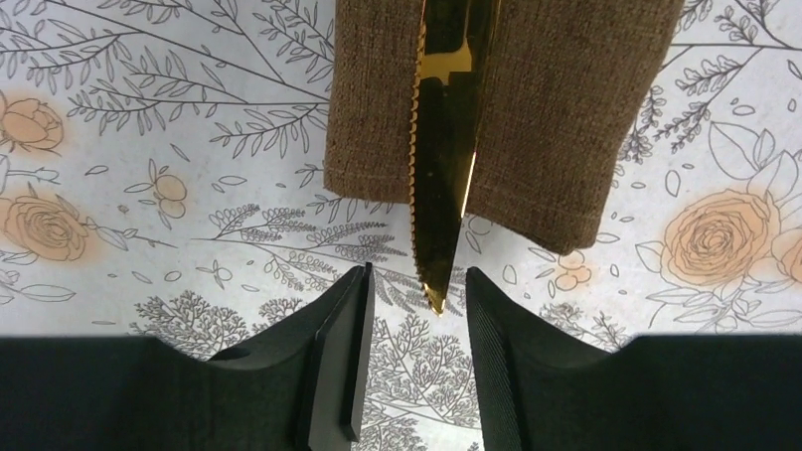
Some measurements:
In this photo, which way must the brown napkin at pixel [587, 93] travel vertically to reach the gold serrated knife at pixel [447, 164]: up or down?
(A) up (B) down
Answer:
B
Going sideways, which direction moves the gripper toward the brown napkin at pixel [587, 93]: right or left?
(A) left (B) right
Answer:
B
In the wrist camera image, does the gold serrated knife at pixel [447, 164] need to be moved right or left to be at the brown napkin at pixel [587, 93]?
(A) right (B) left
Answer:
A
